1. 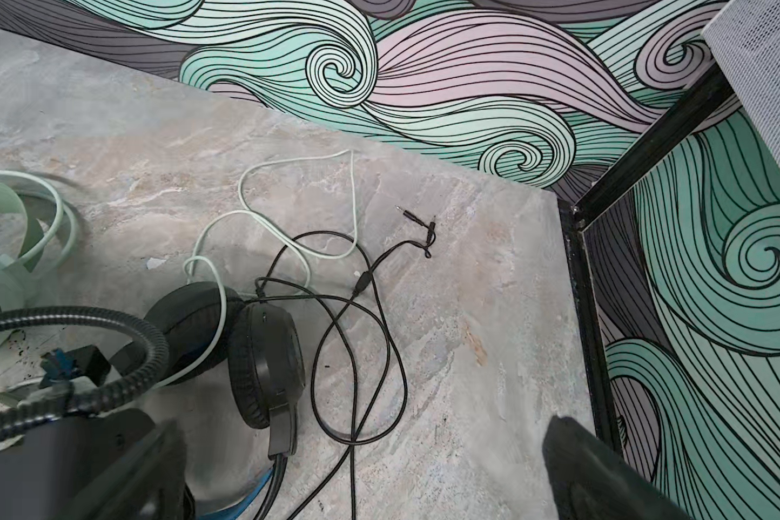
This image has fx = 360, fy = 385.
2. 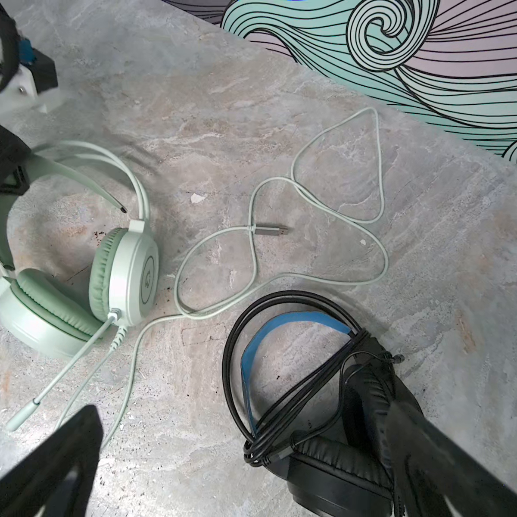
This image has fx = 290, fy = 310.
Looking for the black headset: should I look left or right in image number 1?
left
